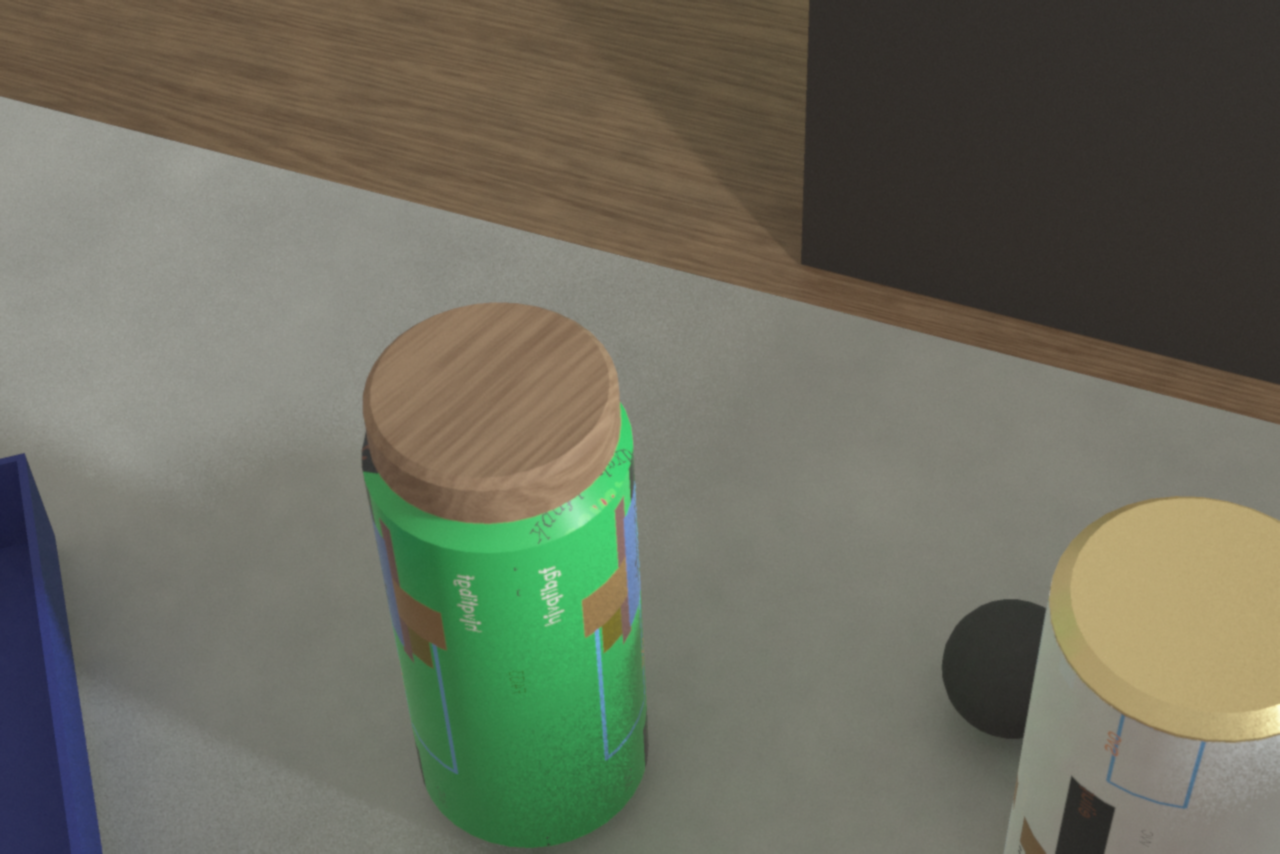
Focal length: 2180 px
Input: What's the distance to the jar at <511, 568> from the camera position?
Output: 48.0 cm
Input: What's the distance to the ball at <994, 665> from the camera position?
Output: 56.7 cm
Input: What's the distance to the spot at pixel <37, 93> from the camera position?
Output: 212.0 cm
